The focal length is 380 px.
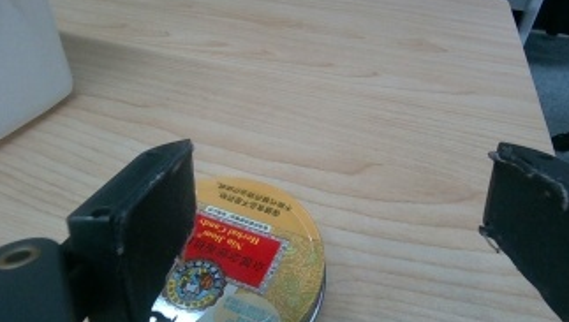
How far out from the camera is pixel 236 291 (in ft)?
0.376

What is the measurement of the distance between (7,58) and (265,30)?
0.186m

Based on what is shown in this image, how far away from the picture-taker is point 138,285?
0.071 metres

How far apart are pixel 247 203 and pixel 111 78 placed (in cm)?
16.5

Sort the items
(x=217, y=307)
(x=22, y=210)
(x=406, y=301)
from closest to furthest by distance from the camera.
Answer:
(x=217, y=307) → (x=406, y=301) → (x=22, y=210)

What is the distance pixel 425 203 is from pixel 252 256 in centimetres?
9.2

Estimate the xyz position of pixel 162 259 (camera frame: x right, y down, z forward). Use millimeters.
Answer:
(-25, 20, 81)

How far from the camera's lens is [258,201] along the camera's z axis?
5.59 inches

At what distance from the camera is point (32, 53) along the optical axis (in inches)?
7.85

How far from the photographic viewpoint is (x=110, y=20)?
32.6 centimetres

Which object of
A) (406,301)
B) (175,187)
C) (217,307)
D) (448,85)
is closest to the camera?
(175,187)

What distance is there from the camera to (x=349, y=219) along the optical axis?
168 mm

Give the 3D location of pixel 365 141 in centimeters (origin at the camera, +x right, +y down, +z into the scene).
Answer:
(4.5, -1.1, 20.9)

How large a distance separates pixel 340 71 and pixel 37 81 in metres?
0.184

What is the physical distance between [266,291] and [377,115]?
0.146 metres

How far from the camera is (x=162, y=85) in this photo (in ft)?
0.815

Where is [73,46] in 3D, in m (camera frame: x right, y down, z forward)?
(-0.156, -0.085, 0.286)

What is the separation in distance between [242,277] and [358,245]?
5.8cm

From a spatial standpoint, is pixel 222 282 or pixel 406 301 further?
pixel 406 301

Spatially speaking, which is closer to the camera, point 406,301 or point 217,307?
point 217,307

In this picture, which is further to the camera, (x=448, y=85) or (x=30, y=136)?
(x=448, y=85)

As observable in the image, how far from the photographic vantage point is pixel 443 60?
0.288m

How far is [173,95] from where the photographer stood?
0.239 m
